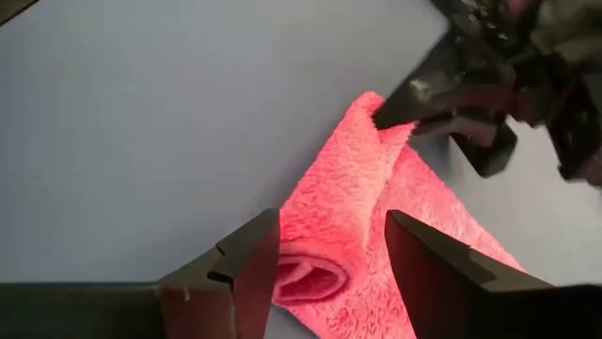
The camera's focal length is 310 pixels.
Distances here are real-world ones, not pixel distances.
<question>How far apart, point to point, are pixel 487,107 and pixel 393,146? Reply in plain English.</question>
<answer>Close to 0.068 metres.</answer>
<question>distance camera pixel 487,107
Reply in plain English.</question>
<answer>About 0.196 metres.</answer>
<question>What depth does the camera see pixel 64,166 at? Reply in plain English.</question>
<answer>The camera is 0.099 metres from pixel 64,166.</answer>
<question>Find which of pixel 518,179 and pixel 427,188 lies farther from the camera. Reply in plain English.</question>
<answer>Probably pixel 518,179.</answer>
